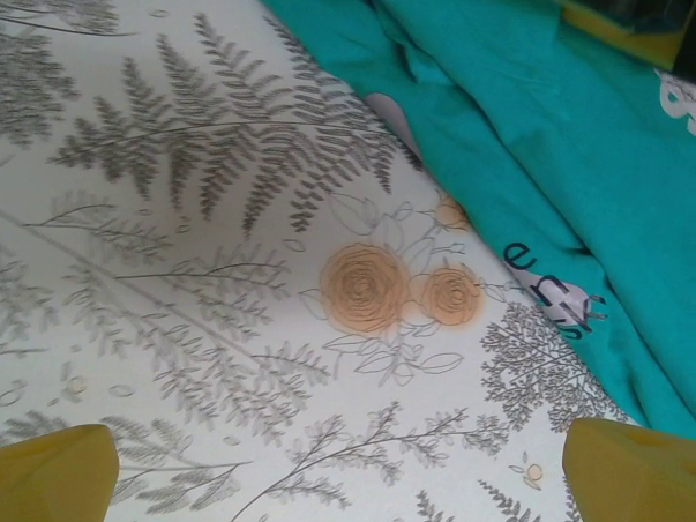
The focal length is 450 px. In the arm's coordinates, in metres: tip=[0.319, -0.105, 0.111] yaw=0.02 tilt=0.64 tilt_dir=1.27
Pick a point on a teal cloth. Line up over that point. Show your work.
Teal cloth: at (543, 127)
Going straight down, the gripper lands at: (285, 394)
Error right in the picture ≈ 0.118 m
Error up in the picture ≈ 0.120 m
Picture right, in the arm's axes = (cos(yaw), sin(yaw)) = (cos(0.02), sin(0.02)) = (1.000, 0.020)
Picture up, in the arm's axes = (-sin(yaw), cos(yaw)) = (-0.020, 1.000)
Move = error right · picture right + error up · picture up = 0.118 · (1.000, 0.020) + 0.120 · (-0.020, 1.000) = (0.116, 0.122) m
New position = tip + move = (0.319, -0.105) + (0.116, 0.122) = (0.435, 0.017) m
Length of the move = √(0.116² + 0.122²) = 0.168 m
Lined up before the move (within 0.02 m)? 0.168 ≥ 0.02, so no
